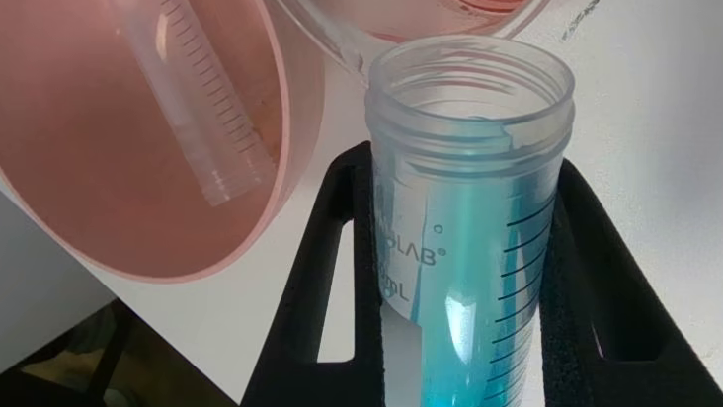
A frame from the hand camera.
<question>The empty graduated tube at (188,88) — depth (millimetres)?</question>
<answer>~256 mm</answer>
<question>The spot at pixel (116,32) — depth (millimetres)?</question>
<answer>~287 mm</answer>
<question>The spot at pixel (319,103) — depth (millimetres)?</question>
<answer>~239 mm</answer>
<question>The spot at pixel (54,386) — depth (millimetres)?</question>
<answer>~1138 mm</answer>
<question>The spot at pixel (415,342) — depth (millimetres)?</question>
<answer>~112 mm</answer>
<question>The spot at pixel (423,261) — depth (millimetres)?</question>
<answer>~105 mm</answer>
